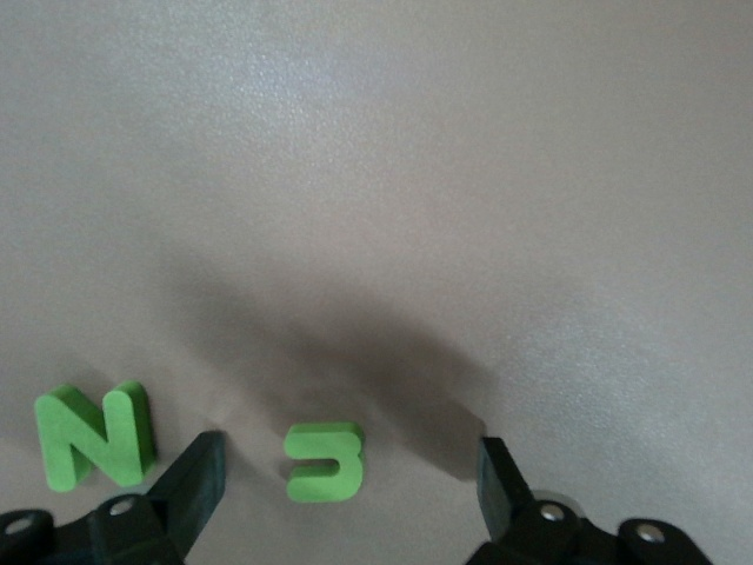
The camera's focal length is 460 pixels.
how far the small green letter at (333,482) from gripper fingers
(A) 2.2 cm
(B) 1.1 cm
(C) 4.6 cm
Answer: A
